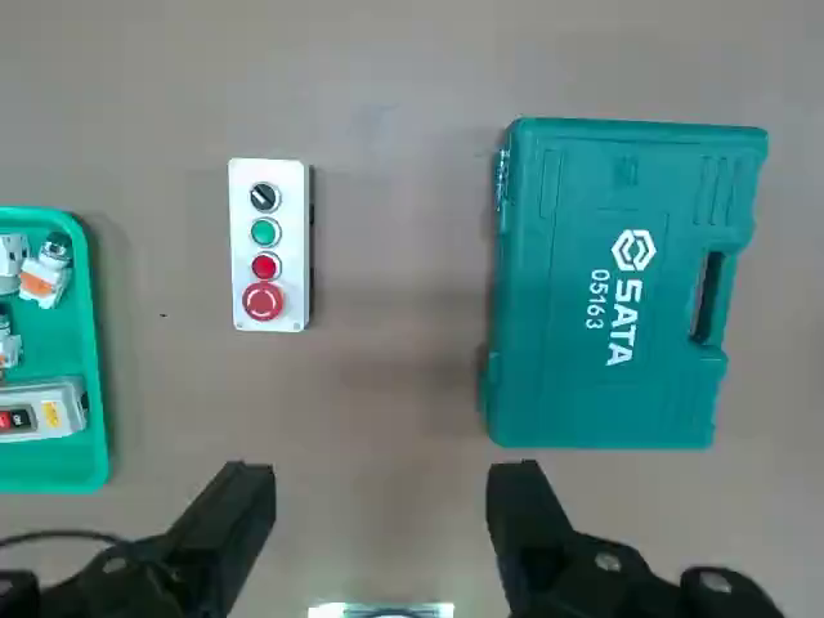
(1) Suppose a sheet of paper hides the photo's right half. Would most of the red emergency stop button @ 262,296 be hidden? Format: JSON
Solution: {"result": "no"}
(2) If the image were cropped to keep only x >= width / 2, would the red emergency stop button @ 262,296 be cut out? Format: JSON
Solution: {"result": "yes"}
